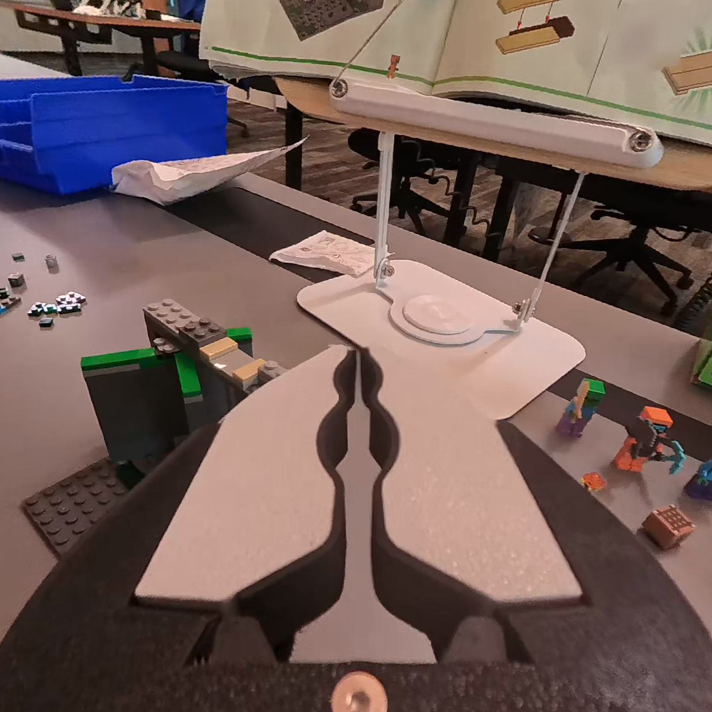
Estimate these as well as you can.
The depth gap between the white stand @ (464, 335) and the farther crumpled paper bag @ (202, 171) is 109 mm.
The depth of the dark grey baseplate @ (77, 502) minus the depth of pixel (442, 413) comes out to 133 mm.
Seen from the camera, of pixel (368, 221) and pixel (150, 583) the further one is pixel (368, 221).
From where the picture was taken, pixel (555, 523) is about 73 mm away.
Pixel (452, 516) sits 74 mm from the camera.
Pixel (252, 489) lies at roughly 79 mm from the camera.
